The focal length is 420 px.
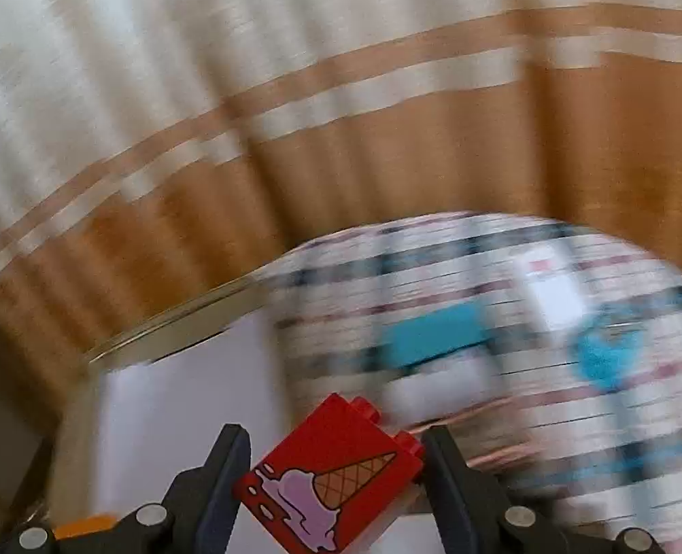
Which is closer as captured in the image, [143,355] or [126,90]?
[143,355]

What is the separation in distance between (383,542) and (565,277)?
0.207 metres

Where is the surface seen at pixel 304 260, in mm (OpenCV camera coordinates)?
(-37, -17, 429)

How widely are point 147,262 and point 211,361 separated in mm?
404

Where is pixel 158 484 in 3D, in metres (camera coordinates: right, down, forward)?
(-0.134, 0.148, 0.256)

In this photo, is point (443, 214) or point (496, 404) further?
point (443, 214)

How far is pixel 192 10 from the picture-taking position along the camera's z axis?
36.7cm

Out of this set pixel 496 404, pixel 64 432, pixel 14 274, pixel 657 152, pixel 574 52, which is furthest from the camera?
pixel 14 274

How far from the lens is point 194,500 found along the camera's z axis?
7.7cm

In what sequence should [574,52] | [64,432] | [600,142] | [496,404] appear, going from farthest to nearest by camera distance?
[600,142], [574,52], [64,432], [496,404]

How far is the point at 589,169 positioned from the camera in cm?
39.9

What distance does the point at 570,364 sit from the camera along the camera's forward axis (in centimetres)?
24.0

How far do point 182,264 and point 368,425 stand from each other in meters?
0.510

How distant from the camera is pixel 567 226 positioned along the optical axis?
334 mm

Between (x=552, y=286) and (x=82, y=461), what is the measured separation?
384 mm

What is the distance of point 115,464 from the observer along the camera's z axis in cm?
27.8

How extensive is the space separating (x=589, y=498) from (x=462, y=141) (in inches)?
13.61

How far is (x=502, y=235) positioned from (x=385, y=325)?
137 millimetres

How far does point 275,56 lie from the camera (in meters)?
0.393

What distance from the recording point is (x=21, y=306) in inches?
29.46

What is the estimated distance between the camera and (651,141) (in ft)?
1.334

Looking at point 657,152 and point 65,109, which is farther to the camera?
point 65,109

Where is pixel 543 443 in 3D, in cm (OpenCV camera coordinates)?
(11.8, 9.2, 20.6)
